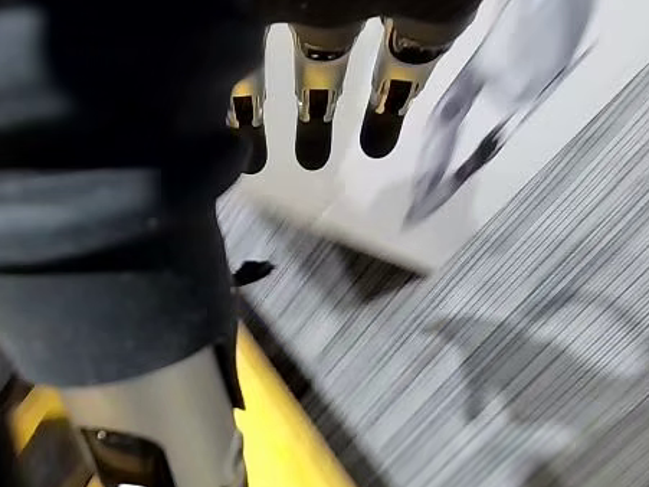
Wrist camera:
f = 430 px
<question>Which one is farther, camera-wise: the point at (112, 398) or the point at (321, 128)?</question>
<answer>the point at (321, 128)</answer>
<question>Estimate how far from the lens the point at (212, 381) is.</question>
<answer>3 inches</answer>
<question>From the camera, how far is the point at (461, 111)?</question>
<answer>11 inches</answer>
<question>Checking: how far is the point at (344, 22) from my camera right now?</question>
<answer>3 inches</answer>
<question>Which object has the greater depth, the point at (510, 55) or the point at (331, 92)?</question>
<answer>the point at (510, 55)</answer>
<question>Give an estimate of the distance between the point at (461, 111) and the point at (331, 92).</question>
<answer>7 inches</answer>
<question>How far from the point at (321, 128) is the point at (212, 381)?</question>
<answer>4 inches</answer>
